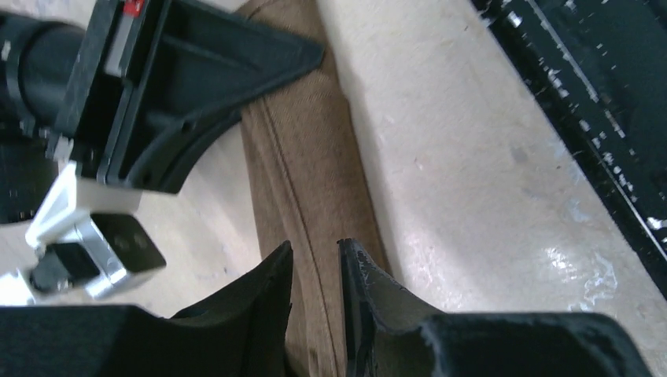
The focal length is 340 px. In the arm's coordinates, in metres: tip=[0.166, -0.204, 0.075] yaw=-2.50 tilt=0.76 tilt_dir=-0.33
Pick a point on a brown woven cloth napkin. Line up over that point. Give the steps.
Brown woven cloth napkin: at (311, 199)
Spot straight below the gripper: (370, 216)
Offset right in the image ~ -0.031 m
Offset up in the image ~ 0.008 m
Image right, in the arm's axes = (cos(yaw), sin(yaw)) = (cos(-2.50), sin(-2.50)) = (-0.801, -0.598)
Image up, in the arm's axes = (-sin(yaw), cos(yaw)) = (0.598, -0.801)
Move = offset right * image right + offset up * image up = -0.031 * (-0.801, -0.598) + 0.008 * (0.598, -0.801) = (0.030, 0.012) m
Goal = tip + move = (0.166, -0.204) + (0.030, 0.012) = (0.196, -0.192) m
Distance to move = sqrt(0.030**2 + 0.012**2) = 0.032 m
Lined up to begin with (within 0.02 m)? 0.032 >= 0.02, so no
